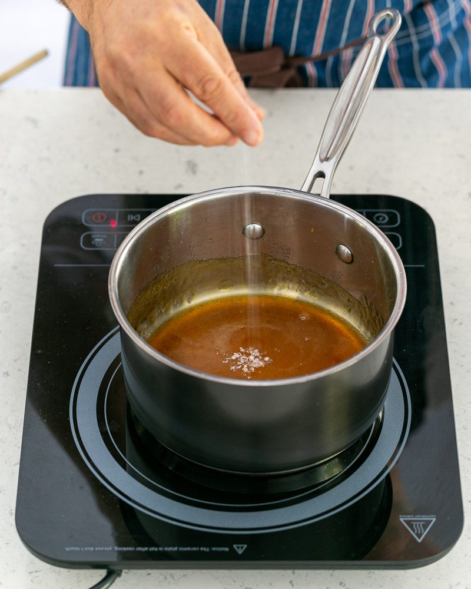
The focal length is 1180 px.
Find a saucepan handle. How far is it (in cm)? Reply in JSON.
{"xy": [352, 102], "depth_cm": 77.9}
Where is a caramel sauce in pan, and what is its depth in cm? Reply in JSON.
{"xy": [256, 337], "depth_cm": 78.5}
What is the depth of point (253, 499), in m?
0.690
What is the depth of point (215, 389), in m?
0.632
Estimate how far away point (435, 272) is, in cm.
82.8
